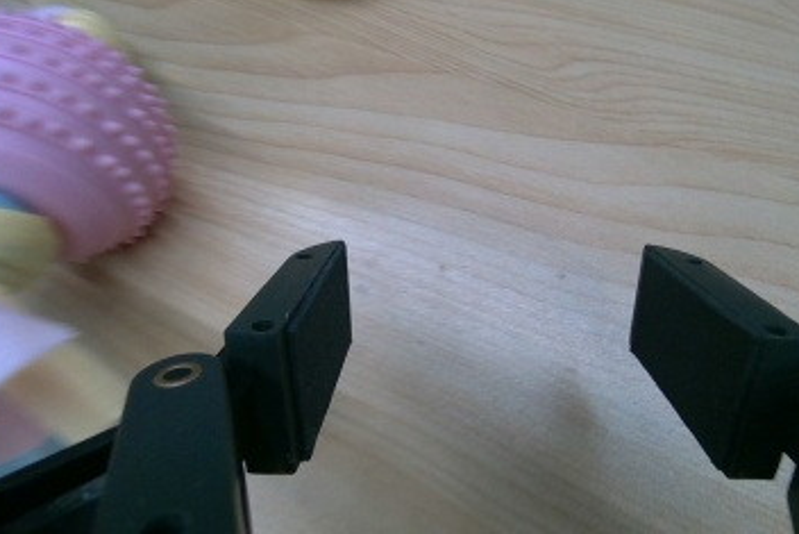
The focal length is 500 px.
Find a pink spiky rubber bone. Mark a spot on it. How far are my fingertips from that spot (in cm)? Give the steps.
Where the fingertips would meet: at (489, 289), depth ≈ 11.2 cm
Pink spiky rubber bone: at (71, 130), depth ≈ 10.4 cm
Forward = object depth - fingertip depth = 10.4 - 11.2 = -0.8 cm
Right of the fingertips ≈ -9.0 cm
Down from the fingertips ≈ -3.4 cm
Straight-line distance = sqrt(forward^2 + right^2 + down^2) = sqrt((-0.8)^2 + (-9.0)^2 + (-3.4)^2) = 9.7 cm
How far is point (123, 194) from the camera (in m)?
0.115
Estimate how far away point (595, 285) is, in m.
0.135
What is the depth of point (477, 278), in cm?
13.5
